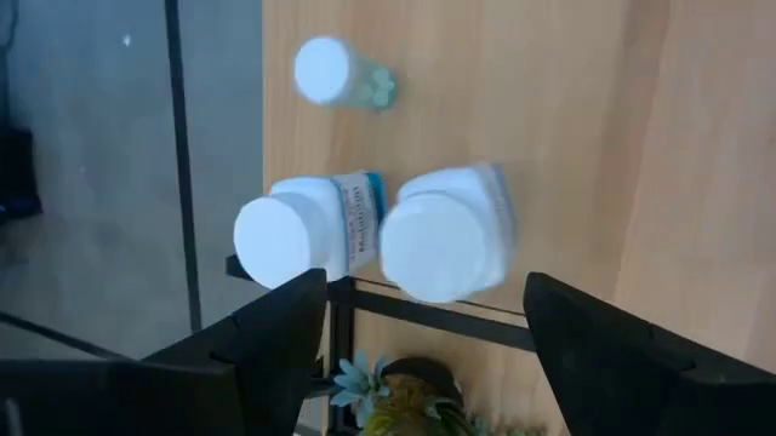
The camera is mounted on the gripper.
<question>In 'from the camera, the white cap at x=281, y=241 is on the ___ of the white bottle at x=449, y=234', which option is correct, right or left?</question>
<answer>Left.</answer>
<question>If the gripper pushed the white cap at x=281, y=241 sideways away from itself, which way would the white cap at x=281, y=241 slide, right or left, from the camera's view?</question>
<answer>Left.</answer>
